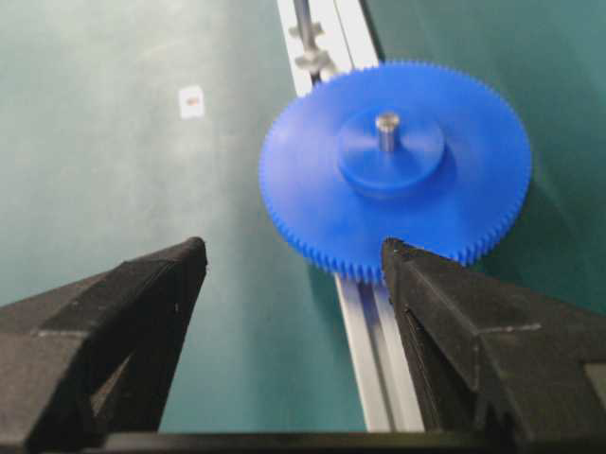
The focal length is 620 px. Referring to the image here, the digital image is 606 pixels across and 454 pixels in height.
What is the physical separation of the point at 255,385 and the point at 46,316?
0.235m

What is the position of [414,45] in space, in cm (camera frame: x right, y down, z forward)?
(8.0, -13.2, 42.9)

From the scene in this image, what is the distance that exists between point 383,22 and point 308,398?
11.03 inches

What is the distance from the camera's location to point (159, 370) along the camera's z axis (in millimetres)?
125

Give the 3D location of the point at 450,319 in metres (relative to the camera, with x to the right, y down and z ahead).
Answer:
(0.026, 0.014, 0.105)

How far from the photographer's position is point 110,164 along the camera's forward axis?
41.6cm

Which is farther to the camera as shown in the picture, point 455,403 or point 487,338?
point 455,403

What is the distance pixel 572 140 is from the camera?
0.368 meters

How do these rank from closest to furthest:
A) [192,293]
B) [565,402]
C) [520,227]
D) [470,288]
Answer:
1. [565,402]
2. [470,288]
3. [192,293]
4. [520,227]

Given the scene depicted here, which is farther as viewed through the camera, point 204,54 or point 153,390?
point 204,54

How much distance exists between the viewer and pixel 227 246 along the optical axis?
36.7 cm

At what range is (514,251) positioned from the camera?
0.334 meters

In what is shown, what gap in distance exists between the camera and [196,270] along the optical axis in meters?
0.149

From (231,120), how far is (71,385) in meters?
0.350

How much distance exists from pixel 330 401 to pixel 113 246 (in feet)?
0.549

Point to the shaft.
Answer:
(384, 123)

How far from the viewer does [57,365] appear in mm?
80

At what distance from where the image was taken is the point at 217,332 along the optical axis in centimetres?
33.9
